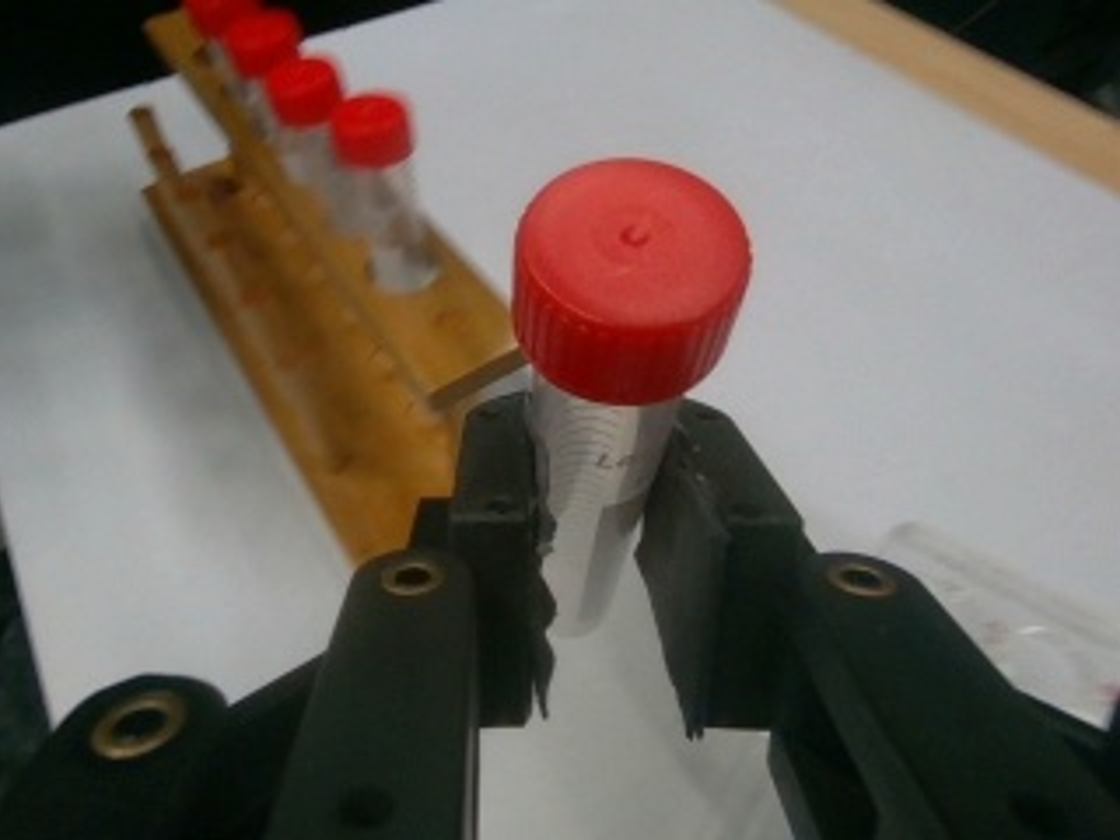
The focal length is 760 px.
(1) the red cap near (635, 239) broader than 39 millimetres
(Y/N)
Solution: N
